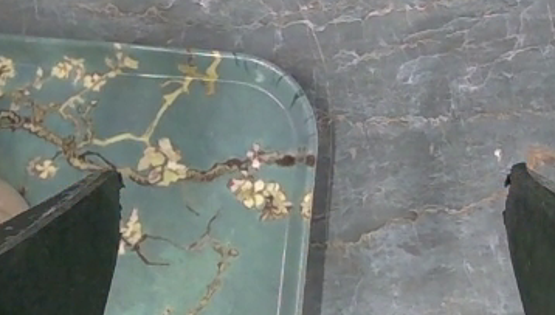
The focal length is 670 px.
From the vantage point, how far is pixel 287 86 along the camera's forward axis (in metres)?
0.331

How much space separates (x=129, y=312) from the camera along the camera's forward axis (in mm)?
337

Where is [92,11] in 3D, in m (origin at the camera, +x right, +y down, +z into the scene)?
(-0.100, -0.080, 0.367)

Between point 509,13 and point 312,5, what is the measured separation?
0.103m

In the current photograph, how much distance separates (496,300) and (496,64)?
0.385 ft

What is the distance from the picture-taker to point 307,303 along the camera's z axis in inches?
13.07

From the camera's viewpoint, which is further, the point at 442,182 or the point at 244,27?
the point at 244,27

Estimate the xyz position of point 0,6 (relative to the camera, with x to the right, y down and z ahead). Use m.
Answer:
(-0.152, -0.084, 0.374)

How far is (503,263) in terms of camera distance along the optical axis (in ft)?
1.062

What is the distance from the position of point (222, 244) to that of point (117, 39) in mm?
125

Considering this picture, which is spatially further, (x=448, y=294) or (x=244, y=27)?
(x=244, y=27)

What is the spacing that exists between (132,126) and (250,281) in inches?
3.92

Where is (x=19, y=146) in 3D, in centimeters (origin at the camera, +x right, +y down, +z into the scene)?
(-13.3, -0.6, 35.6)

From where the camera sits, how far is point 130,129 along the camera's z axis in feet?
1.148

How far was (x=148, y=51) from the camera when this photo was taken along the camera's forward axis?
0.339m

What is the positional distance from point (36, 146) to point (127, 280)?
3.34 inches

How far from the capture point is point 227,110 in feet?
1.133

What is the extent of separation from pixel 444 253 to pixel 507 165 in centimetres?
5.4

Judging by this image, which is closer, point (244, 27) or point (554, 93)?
point (554, 93)

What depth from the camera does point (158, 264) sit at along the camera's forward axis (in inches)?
13.33

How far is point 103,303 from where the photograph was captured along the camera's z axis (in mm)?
141
